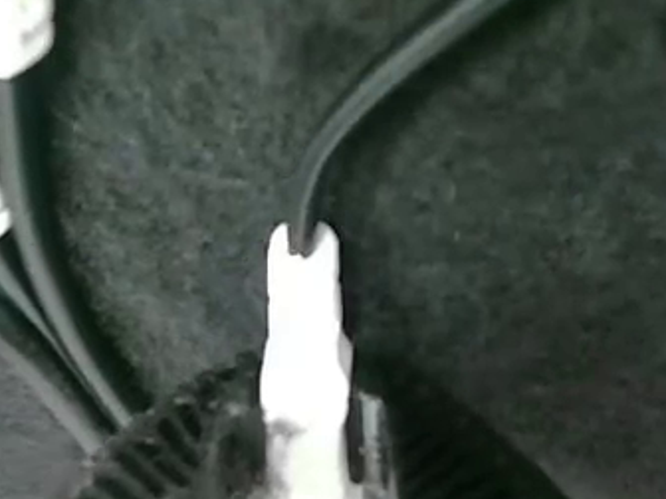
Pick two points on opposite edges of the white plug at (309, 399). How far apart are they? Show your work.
Actual span ~ 1.1 cm
Opposite edges: (260, 399), (349, 399)
Span in the image = 349 - 260 = 89 px
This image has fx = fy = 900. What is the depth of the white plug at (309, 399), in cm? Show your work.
Distance = focal length * actual span / span in the image = 900 * 1.1 / 89 = 11.1 cm
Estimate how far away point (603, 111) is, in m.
0.086
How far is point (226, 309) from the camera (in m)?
0.120
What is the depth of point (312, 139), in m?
0.095
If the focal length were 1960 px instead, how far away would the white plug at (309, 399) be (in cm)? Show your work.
Distance = focal length * actual span / span in the image = 1960 * 1.1 / 89 = 24.2 cm
